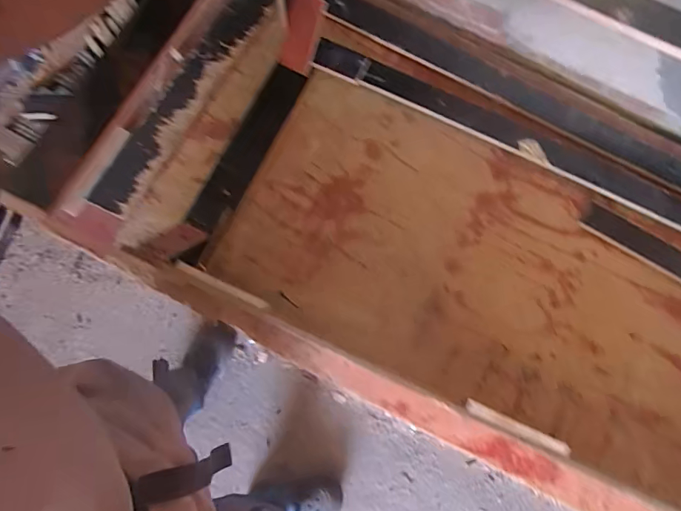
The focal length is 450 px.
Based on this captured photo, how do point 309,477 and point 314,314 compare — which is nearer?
point 314,314

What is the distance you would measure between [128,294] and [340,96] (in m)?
0.989

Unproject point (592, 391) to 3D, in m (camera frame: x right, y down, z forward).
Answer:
(0.476, 0.257, 0.808)

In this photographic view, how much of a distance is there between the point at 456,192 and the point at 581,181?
0.859 feet

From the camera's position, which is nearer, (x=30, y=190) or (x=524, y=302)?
(x=524, y=302)

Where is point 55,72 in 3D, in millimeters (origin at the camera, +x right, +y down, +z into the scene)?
(-580, -378, 980)

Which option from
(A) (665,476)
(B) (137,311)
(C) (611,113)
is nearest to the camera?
(A) (665,476)

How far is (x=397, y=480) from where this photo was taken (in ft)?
4.455

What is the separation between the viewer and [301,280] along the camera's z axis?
2.862ft

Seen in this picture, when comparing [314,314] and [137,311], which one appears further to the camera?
[137,311]

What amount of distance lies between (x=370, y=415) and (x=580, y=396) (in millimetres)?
732

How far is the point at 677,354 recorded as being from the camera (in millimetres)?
816

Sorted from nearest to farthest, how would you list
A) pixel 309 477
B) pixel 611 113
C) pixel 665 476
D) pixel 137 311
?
pixel 665 476, pixel 611 113, pixel 309 477, pixel 137 311

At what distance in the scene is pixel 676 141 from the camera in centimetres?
92.8

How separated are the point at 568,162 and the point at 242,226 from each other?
2.214ft

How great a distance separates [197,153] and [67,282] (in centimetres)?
85.9

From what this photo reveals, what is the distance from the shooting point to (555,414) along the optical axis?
79.6cm

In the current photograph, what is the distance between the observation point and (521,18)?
2.875ft

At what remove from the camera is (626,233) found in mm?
860

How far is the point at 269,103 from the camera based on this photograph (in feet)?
3.129

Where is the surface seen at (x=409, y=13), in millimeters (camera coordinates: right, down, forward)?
(158, -546, 989)

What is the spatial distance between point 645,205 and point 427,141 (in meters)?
0.472

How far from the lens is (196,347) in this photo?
4.641 feet
